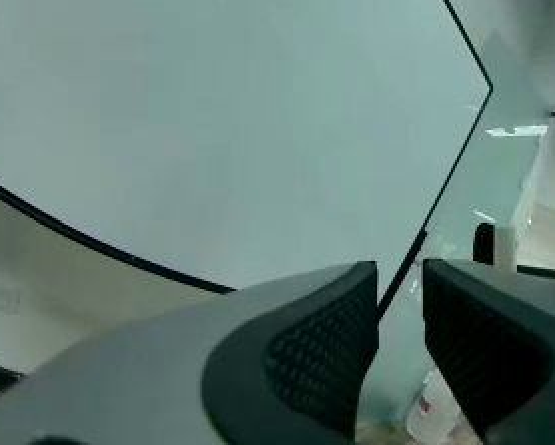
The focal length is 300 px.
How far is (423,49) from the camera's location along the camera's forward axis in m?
0.598

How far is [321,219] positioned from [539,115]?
182.6 centimetres

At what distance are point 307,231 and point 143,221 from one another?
32.4 cm

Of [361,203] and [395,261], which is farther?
[395,261]

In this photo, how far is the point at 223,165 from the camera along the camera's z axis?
0.548 meters

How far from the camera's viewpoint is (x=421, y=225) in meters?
0.881

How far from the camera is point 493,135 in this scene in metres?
1.215

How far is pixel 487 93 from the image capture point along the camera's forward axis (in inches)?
30.85

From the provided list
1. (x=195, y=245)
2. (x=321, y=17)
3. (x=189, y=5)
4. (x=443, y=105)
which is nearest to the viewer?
(x=189, y=5)

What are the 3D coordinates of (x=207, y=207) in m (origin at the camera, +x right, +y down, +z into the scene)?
(-0.124, -0.024, 0.572)

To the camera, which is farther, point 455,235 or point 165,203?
point 455,235

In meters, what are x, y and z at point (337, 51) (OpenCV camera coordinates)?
(0.102, -0.332, 0.524)

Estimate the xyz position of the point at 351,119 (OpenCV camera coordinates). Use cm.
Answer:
(15.0, -21.6, 60.8)

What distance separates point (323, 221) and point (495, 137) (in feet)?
3.885

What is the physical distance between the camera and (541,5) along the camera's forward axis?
1.326 m

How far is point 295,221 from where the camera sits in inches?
26.15

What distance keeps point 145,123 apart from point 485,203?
1.546 meters

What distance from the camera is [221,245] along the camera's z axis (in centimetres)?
61.8

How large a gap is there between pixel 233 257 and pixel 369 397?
4.334 feet

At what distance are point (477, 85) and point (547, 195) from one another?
5.088ft

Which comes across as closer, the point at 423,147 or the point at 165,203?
the point at 165,203

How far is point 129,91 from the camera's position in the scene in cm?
43.7

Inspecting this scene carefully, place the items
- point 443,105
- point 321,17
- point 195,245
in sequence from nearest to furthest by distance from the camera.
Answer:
point 321,17 < point 195,245 < point 443,105
